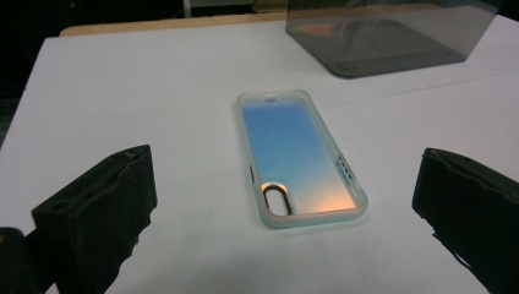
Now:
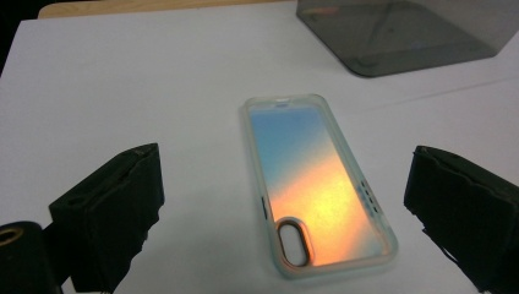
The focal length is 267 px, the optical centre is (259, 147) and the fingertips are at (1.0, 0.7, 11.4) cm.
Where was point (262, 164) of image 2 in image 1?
[252, 143]
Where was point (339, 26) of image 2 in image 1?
[322, 36]
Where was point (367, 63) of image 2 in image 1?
[348, 67]
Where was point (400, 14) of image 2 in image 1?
[381, 29]
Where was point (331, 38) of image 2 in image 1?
[315, 48]
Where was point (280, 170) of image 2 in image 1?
[267, 148]
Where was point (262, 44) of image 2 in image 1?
[254, 54]
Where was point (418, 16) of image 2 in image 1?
[396, 31]
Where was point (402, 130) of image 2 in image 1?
[378, 119]
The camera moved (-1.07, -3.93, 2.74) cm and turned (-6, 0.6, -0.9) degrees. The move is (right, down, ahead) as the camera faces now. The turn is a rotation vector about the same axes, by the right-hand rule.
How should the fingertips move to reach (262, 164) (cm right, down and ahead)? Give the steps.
Same point in image 1: (252, 143)
Lens distortion: small
With the camera's turn undone = (252, 143) rotated by (6, -0.6, 0.9) degrees = (249, 115)
Shift in y = 115 - 164 = -49 px
Pixels from centre = 115 - 147 = -32 px
Depth = (focal length * move down - pixels from centre * move ahead) / shift = (267 * (-3.93) - (-32) * 2.74) / (-49) = (-1049.31 - (-87.68)) / (-49) = -961.63 / (-49) = 19.6 cm
Right of the camera = (x - centre x) * depth / focal length = (262 - 259) * 19.6 / 267 = 0.2 cm
Down from the camera = (y - centre y) * depth / focal length = (164 - 147) * 19.6 / 267 = 1.2 cm
Offset = (right, down, depth) - fingertips = (0.2, 1.2, 19.6) - (1.0, 0.7, 11.4) = (-0.8, 0.5, 8.2) cm
Is that point where the fingertips would close? no
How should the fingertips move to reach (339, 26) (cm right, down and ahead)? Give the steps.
Same point in image 1: (322, 36)
Lens distortion: small
With the camera's turn undone = (322, 36) rotated by (6, -0.6, 0.9) degrees = (324, 3)
Shift in y = 3 - 26 = -23 px
Pixels from centre = 3 - 147 = -144 px
Depth = (focal length * move down - pixels from centre * move ahead) / shift = (267 * (-3.93) - (-144) * 2.74) / (-23) = (-1049.31 - (-394.56)) / (-23) = -654.75 / (-23) = 28.5 cm
Right of the camera = (x - centre x) * depth / focal length = (339 - 259) * 28.5 / 267 = 8.5 cm
Down from the camera = (y - centre y) * depth / focal length = (26 - 147) * 28.5 / 267 = -12.9 cm
Offset = (right, down, depth) - fingertips = (8.5, -12.9, 28.5) - (1.0, 0.7, 11.4) = (7.5, -13.6, 17.1) cm
Is that point where the fingertips would close? no
